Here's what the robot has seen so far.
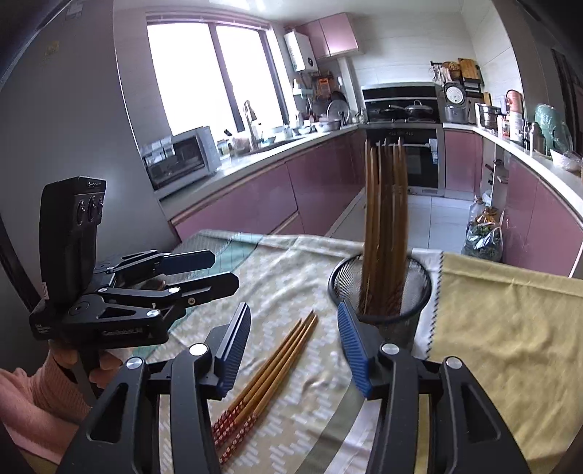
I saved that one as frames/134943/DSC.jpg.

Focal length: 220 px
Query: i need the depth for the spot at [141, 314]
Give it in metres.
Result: 0.102 m.
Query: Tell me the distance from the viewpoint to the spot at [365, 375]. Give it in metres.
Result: 0.068 m.
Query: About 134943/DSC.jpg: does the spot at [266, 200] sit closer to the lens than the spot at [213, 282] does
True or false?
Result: False.
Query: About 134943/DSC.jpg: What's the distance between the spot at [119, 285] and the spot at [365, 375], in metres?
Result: 0.200 m.
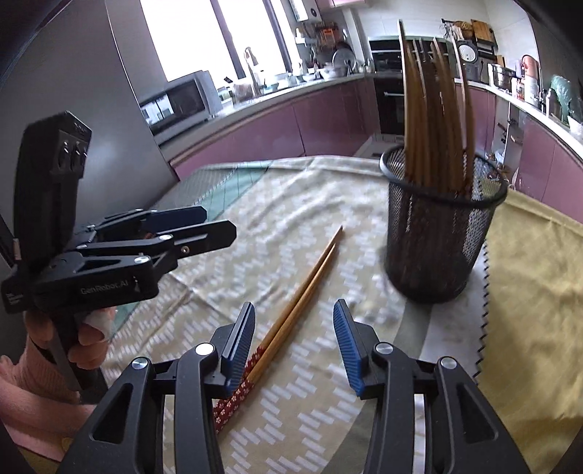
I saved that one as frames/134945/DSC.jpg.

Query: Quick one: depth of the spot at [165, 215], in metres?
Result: 0.167 m.
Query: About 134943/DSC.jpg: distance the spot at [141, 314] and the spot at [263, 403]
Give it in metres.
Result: 0.160 m.
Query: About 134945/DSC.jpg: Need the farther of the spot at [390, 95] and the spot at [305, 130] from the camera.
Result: The spot at [390, 95].
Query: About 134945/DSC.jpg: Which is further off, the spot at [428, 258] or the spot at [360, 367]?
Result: The spot at [428, 258].
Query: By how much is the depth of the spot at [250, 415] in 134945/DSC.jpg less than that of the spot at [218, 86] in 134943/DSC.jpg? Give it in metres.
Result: 1.268 m.
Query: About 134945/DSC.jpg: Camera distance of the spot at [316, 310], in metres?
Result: 0.178 m.
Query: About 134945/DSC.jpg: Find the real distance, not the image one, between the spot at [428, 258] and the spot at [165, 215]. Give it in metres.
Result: 0.203 m.
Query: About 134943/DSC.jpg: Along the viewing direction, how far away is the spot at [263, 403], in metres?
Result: 0.192 m.
